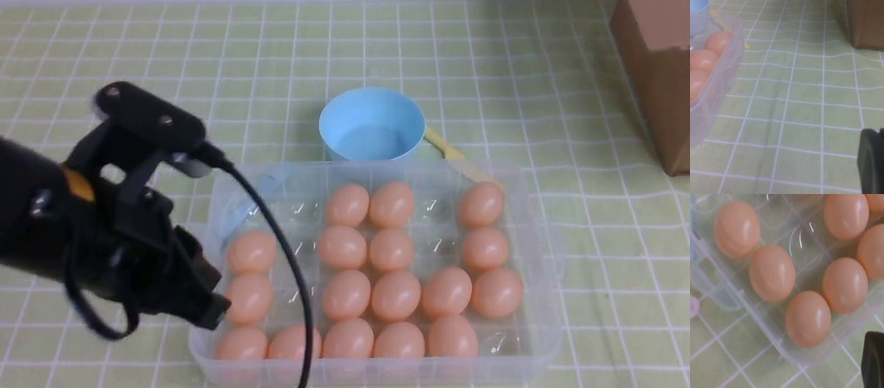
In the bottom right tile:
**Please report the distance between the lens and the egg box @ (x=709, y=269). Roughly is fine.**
Approximately 287 mm.

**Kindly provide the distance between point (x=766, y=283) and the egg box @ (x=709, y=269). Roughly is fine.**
Approximately 74 mm.

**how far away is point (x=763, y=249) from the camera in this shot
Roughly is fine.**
Approximately 263 mm.

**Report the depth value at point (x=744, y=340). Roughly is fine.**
Approximately 283 mm.

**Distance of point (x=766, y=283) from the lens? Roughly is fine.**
Approximately 249 mm.

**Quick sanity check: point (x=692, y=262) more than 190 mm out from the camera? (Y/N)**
Y.

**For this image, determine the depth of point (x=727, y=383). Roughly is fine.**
Approximately 277 mm.

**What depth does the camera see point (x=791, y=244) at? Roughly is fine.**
Approximately 294 mm.

